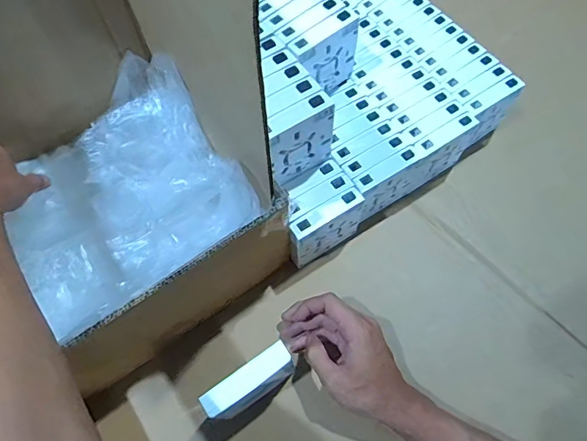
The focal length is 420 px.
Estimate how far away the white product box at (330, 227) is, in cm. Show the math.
Opposite edges: (290, 249), (362, 205)
True size ≈ 9.7 cm
Apparent size = sqrt((362 - 290)^2 + (249 - 205)^2) = 84 px
Depth = focal length * true size / apparent size = 420 * 9.7 / 84 = 48.5 cm
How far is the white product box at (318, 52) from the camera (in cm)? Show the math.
Opposite edges: (303, 66), (359, 17)
True size ≈ 8.3 cm
Apparent size = sqrt((359 - 303)^2 + (66 - 17)^2) = 74 px
Depth = focal length * true size / apparent size = 420 * 8.3 / 74 = 47.1 cm
